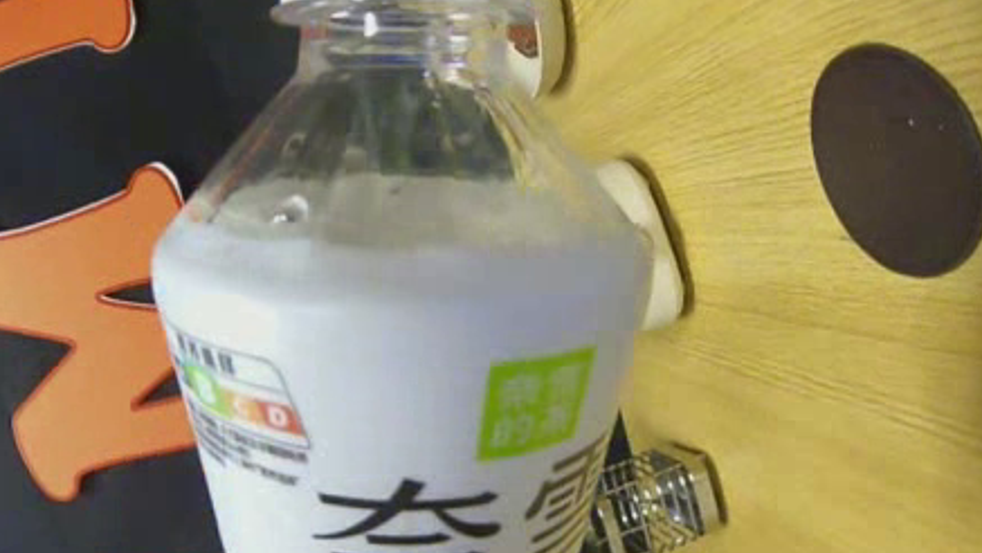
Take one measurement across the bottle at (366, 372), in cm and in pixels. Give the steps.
True size ≈ 5.1 cm
Endpoints: (166, 326), (610, 429)
Apparent size = √((610 − 166)² + (429 − 326)²) = 456 px
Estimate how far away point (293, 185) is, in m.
0.074
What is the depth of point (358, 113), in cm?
7.8
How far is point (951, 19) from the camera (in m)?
0.166
